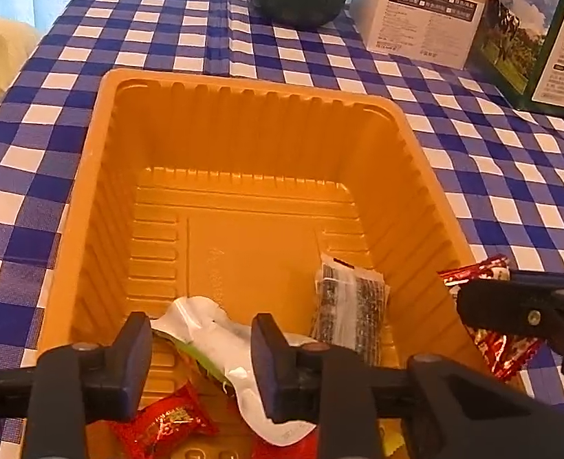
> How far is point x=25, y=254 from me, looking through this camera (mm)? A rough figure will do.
around 279mm
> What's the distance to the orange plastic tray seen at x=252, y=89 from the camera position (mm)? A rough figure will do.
around 341mm
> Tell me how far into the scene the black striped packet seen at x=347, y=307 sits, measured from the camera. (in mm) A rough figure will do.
around 283mm
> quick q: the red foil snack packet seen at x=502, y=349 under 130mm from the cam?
no
